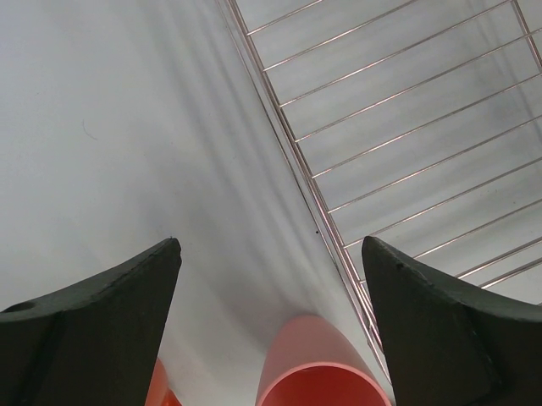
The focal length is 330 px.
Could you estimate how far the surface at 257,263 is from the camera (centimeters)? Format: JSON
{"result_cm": 27.8}
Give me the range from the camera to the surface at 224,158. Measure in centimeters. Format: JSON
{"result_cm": 27.4}
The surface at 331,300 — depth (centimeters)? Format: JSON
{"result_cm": 27.9}
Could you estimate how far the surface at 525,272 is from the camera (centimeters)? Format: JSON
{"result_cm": 27.6}
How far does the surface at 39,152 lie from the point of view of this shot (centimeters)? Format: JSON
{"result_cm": 27.4}
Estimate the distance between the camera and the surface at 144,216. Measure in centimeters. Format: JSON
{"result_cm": 27.7}
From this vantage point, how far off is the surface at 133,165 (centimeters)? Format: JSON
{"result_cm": 27.5}
